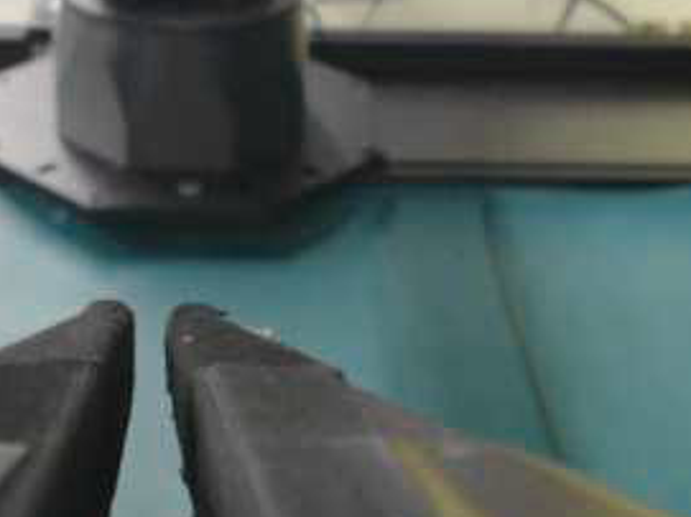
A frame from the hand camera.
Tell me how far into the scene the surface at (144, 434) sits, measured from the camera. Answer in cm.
Somewhere near 62.4 centimetres.
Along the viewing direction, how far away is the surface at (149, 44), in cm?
Roughly 70.7 centimetres from the viewpoint.
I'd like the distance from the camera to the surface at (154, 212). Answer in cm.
Around 74.3 centimetres.
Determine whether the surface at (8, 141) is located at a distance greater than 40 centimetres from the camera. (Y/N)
Y
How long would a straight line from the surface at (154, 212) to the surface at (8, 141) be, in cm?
About 9.3 centimetres apart.
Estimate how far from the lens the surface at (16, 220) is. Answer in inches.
Roughly 29.7 inches from the viewpoint.
